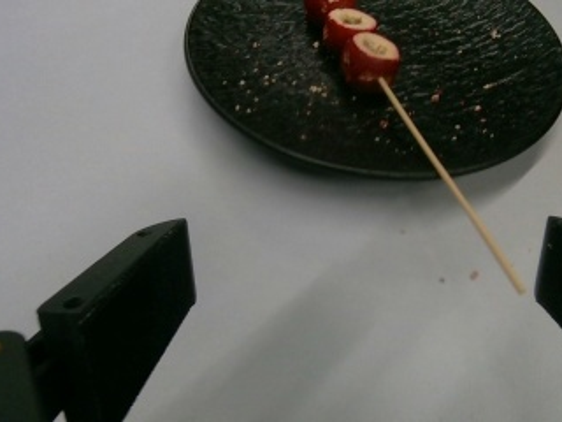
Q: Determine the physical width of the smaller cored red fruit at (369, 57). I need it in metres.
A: Around 0.029 m.
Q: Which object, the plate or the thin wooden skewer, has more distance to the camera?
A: The plate.
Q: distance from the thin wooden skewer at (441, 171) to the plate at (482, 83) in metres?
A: Around 0.082 m.
